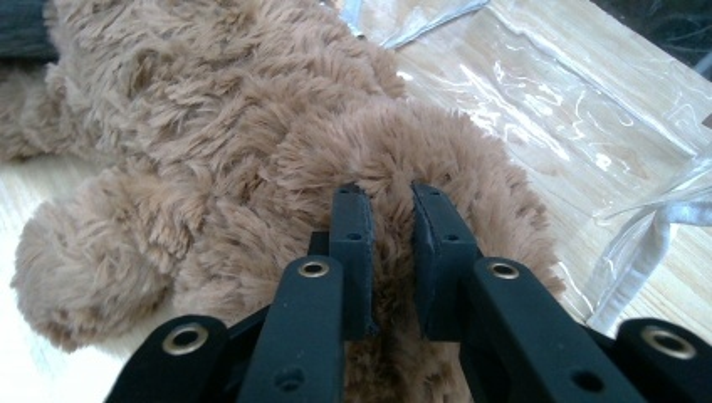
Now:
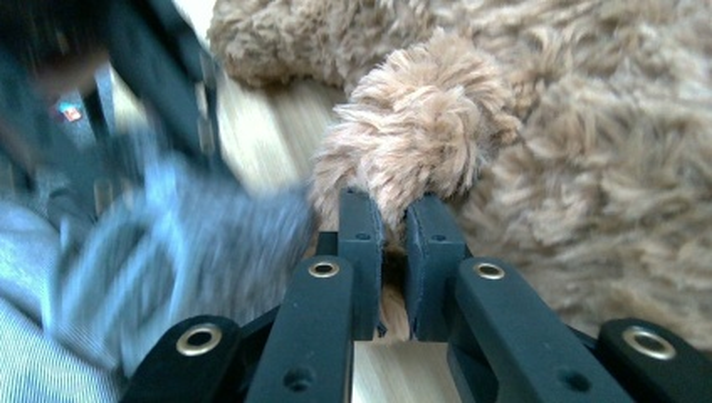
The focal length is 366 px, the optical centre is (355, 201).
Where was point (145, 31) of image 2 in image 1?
out of view
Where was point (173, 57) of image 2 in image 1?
out of view
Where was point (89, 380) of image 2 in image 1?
out of view
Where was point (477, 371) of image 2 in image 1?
on the gripper
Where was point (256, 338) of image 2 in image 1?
on the gripper
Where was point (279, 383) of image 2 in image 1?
on the gripper
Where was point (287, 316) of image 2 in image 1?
on the gripper
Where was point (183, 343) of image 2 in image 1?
on the gripper
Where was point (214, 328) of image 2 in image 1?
on the gripper
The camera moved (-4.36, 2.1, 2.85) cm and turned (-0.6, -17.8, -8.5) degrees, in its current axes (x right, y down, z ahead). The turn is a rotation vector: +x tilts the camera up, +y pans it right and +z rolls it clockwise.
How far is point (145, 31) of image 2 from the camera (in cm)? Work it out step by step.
Same point in image 1: out of view, so can't triangulate
Depth by eye ≈ 11.1 cm
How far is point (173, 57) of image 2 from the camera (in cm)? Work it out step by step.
Same point in image 1: out of view, so can't triangulate
Depth by eye ≈ 11.9 cm
